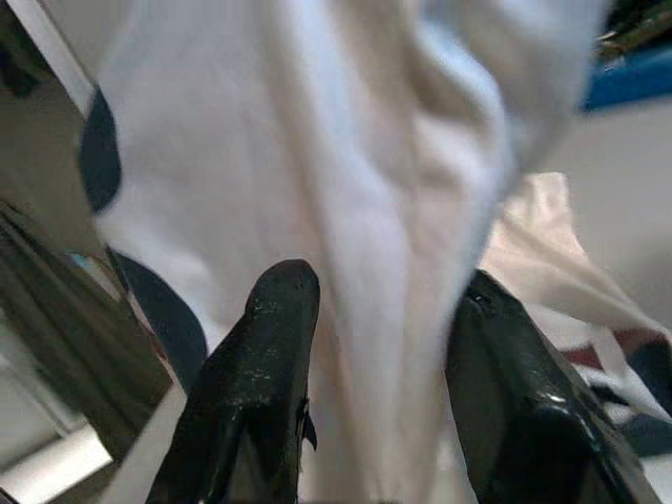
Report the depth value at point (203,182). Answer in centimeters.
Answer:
13.0 cm.
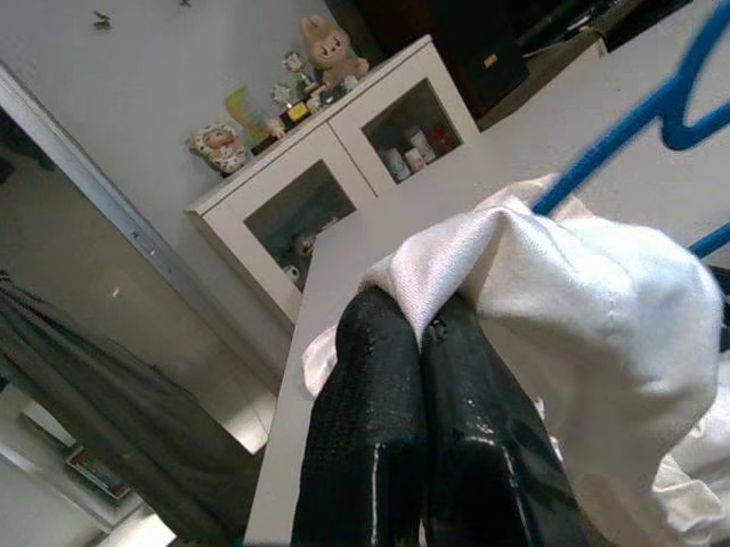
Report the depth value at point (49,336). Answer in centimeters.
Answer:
111.0 cm.
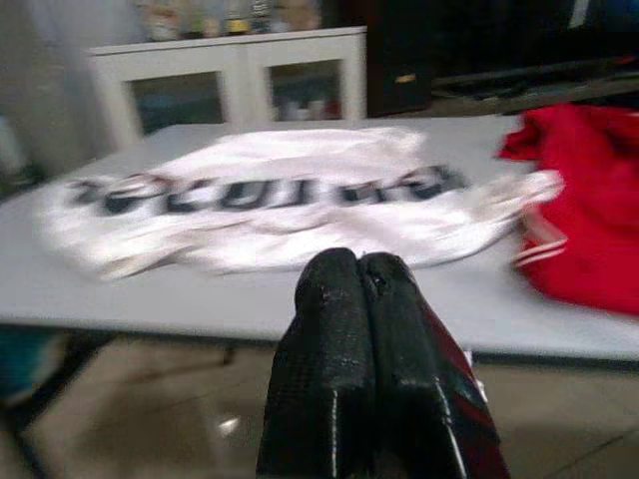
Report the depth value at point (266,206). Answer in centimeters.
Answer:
46.4 cm.
